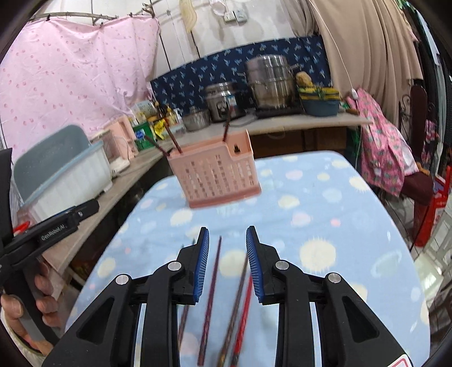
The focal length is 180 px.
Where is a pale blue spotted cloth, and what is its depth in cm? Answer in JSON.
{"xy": [324, 221], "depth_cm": 28.9}
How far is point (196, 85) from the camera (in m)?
1.207
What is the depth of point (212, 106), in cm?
103.6
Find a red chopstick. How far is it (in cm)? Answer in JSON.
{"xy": [206, 331], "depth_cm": 18.1}
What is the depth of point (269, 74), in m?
0.779
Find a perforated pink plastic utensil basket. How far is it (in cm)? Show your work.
Position in the image: (215, 172)
Opposite edges: (179, 182), (254, 160)
Size in the image = √((254 - 179)² + (182 - 160)²) = 78 px
Actual size ≈ 18.0 cm
Depth = focal length · actual size / size in the image = 180 · 18.0 / 78 = 41.5 cm
